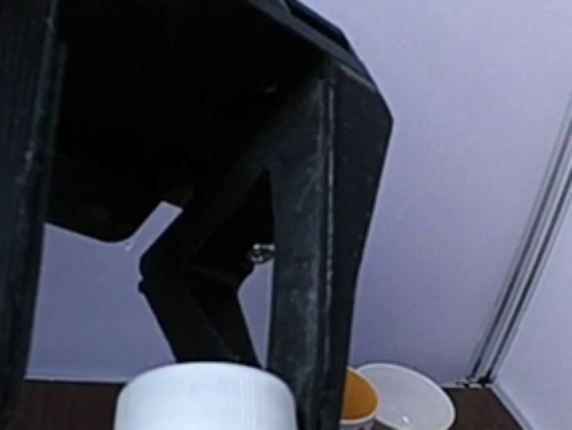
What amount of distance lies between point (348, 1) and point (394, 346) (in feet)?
1.431

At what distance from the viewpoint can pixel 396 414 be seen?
694mm

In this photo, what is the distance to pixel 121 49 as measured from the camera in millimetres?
120

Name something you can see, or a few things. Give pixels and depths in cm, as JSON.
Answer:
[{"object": "white bowl", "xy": [424, 400], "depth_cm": 70.2}]

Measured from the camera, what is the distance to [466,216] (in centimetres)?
81.9

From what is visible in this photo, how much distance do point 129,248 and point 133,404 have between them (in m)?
0.633

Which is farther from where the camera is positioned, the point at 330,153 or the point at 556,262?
the point at 556,262

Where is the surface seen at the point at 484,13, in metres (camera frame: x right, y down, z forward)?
(0.223, -0.226, 0.720)

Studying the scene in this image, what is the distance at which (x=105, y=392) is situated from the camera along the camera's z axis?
0.665 meters

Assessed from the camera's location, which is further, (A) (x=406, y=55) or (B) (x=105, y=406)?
(A) (x=406, y=55)

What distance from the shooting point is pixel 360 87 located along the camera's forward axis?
13.6 cm

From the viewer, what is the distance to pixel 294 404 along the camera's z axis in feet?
0.328

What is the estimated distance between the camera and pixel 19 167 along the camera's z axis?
0.076 metres

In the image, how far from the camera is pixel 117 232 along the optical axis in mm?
153

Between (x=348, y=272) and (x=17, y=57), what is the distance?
0.202 ft

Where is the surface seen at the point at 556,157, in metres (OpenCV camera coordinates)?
(0.344, -0.078, 0.823)

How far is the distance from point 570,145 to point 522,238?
0.137 meters

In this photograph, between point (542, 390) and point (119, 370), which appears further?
point (542, 390)
